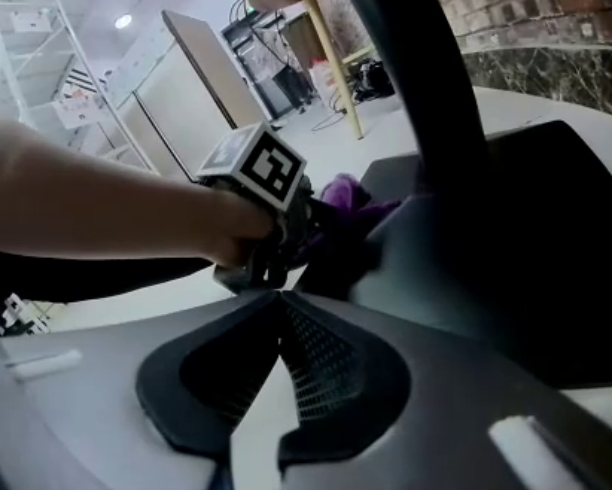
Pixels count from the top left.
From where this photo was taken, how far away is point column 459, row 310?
18.2cm
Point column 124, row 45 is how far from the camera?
258.8cm
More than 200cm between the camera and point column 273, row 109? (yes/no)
yes
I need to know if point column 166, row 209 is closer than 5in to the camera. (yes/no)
no
